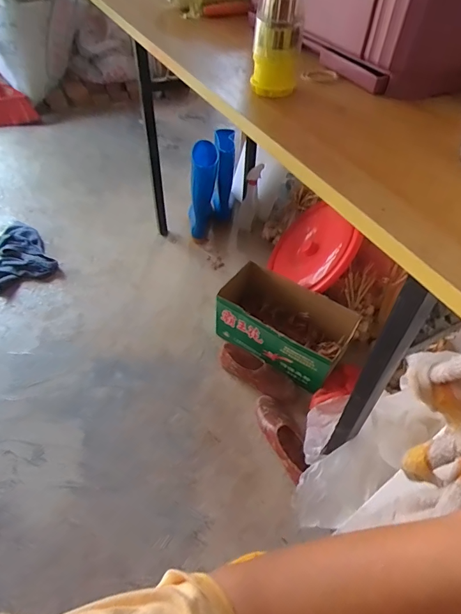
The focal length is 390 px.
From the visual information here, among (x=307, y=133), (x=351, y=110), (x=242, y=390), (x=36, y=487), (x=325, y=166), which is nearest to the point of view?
(x=325, y=166)

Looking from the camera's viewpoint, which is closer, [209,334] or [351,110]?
[351,110]

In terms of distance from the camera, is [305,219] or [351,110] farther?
[305,219]

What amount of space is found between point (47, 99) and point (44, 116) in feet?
0.56

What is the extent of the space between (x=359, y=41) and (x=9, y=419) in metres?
1.06

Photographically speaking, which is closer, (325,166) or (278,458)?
(325,166)

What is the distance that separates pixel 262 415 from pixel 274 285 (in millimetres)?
366

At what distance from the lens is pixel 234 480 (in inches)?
34.82

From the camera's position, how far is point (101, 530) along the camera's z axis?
0.84 m

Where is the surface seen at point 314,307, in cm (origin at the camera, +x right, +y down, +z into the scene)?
(23.2, 0.3, 107.7)

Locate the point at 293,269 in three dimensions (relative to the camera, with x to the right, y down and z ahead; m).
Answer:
(0.191, -0.113, 1.183)

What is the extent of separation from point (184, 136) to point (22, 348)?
1.06 m

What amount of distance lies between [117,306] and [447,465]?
101.3cm

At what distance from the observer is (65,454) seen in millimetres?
913

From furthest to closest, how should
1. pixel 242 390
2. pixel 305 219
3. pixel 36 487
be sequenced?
pixel 305 219 → pixel 242 390 → pixel 36 487

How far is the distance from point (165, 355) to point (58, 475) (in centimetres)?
38.2

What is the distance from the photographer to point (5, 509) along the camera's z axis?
2.838ft

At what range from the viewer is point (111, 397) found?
1.01 metres

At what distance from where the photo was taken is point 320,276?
111.7cm

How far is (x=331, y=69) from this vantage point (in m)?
0.48

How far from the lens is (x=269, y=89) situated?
426mm

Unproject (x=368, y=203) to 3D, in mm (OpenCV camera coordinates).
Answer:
(108, -81, 305)

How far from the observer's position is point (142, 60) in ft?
3.06
